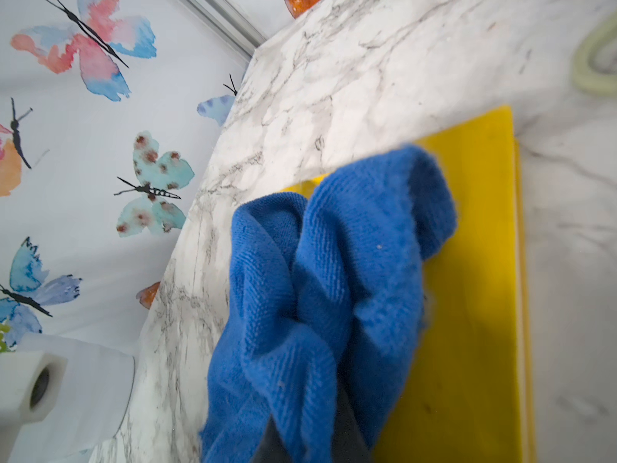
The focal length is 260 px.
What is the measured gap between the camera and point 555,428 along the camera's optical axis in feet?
0.23

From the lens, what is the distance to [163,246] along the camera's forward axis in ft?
1.41

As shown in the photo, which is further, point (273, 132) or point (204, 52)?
point (204, 52)

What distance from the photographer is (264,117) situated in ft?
0.92

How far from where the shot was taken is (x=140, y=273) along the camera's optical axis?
16.51 inches

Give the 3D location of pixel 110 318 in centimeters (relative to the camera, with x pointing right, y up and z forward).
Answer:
(-31.7, -13.0, 40.8)

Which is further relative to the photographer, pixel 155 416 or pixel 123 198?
pixel 123 198

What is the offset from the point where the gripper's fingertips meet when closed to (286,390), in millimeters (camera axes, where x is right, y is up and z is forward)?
(-4, 14, -33)

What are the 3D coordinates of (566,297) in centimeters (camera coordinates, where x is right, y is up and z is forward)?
(7.3, -1.8, 7.5)

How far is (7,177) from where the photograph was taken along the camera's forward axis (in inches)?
12.35

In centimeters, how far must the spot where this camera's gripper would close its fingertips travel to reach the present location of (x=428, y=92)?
13.7

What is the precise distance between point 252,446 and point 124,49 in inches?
18.38

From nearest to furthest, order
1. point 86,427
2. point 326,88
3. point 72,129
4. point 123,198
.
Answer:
point 326,88 → point 86,427 → point 72,129 → point 123,198

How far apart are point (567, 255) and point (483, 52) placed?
0.09 meters

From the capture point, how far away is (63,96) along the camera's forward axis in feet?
1.07

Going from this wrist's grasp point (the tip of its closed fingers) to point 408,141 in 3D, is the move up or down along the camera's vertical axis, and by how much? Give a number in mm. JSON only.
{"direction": "up", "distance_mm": 92}

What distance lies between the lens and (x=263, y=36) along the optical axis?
0.41 meters

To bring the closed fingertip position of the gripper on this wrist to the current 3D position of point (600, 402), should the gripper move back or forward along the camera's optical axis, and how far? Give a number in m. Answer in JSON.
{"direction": "back", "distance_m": 0.030}

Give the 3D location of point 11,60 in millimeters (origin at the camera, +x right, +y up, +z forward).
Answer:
(-352, 188, 296)

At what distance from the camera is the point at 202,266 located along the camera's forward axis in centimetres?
27.7

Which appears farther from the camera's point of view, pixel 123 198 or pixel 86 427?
pixel 123 198

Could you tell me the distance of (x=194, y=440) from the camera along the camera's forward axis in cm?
18.8

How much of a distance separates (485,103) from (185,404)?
0.900 feet

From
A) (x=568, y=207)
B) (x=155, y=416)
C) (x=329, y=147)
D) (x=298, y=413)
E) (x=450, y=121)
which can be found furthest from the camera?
(x=155, y=416)

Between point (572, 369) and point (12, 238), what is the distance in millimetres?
523

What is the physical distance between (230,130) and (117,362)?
0.32 meters

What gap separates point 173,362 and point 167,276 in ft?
0.44
